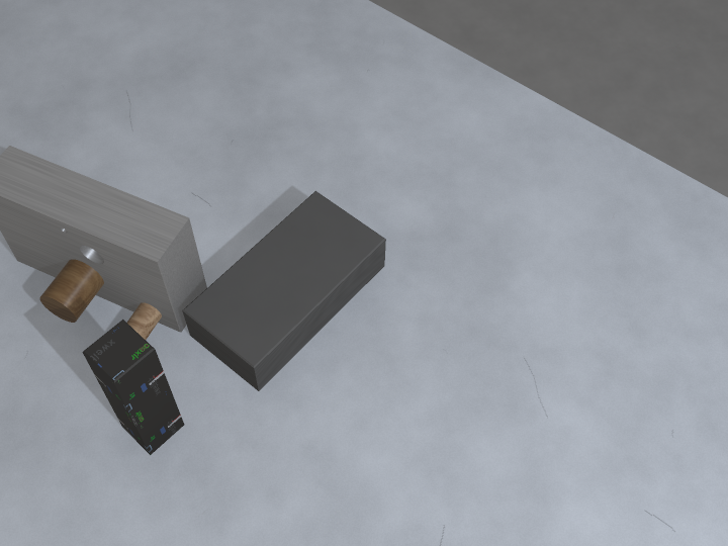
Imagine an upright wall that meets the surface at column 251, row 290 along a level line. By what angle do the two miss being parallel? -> 90 degrees
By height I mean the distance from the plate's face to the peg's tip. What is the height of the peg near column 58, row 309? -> 0.028 m
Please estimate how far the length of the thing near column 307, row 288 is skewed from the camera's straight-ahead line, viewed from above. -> 39 degrees
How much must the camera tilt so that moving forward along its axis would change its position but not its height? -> 57 degrees
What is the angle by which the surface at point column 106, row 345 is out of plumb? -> 90 degrees
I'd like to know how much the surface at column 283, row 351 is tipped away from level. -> 90 degrees
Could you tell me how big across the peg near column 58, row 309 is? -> 0.024 m
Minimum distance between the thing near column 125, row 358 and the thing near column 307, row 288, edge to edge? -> 0.041 m
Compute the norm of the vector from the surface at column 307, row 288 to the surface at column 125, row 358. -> 0.128 m
